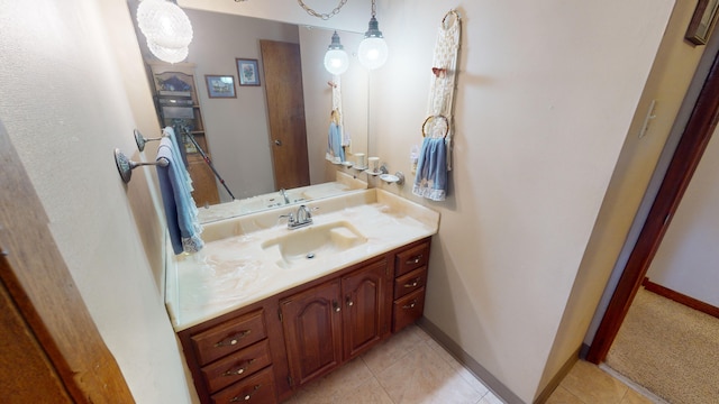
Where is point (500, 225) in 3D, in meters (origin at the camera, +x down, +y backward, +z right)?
(0.11, -1.25, 0.67)

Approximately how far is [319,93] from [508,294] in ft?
5.06

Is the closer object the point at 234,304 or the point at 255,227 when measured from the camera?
the point at 234,304

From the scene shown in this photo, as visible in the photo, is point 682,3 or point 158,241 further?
point 158,241

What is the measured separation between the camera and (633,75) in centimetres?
82

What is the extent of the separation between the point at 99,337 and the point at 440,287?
64.7 inches

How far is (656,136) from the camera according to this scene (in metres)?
1.06

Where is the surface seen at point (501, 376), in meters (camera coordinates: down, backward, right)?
(0.94, -1.41, 0.76)

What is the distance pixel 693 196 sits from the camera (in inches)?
74.7

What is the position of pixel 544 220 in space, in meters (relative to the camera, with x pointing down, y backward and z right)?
(0.08, -1.09, 0.77)

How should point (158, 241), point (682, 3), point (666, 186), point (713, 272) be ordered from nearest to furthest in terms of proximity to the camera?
point (682, 3) → point (158, 241) → point (666, 186) → point (713, 272)

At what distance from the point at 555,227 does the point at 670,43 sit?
26.1 inches

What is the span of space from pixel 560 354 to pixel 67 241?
184cm

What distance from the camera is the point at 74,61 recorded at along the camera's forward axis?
483 millimetres

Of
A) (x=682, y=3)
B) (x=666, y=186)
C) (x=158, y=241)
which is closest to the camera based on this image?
(x=682, y=3)

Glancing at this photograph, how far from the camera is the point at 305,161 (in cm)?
171

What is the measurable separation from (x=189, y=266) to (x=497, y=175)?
1498 millimetres

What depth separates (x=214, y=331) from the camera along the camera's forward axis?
100cm

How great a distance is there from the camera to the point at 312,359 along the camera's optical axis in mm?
1351

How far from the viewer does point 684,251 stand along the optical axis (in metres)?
1.98

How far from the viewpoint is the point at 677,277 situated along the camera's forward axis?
205 centimetres

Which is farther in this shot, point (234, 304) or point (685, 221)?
point (685, 221)

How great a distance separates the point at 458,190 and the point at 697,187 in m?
1.93
